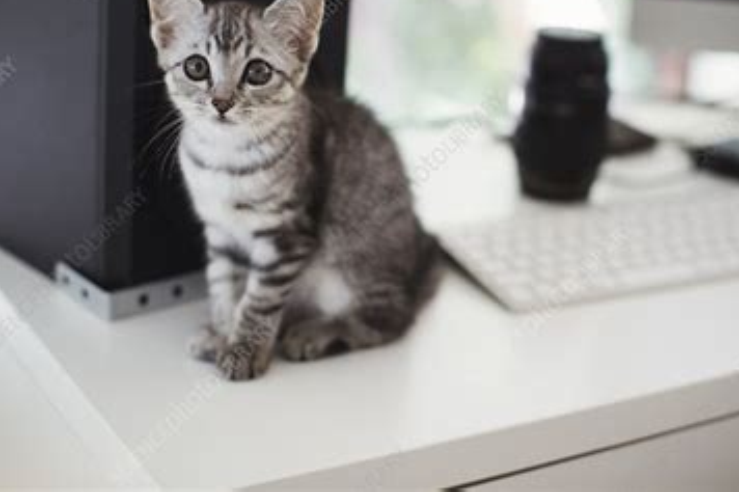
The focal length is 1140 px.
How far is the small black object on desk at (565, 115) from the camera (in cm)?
107.1
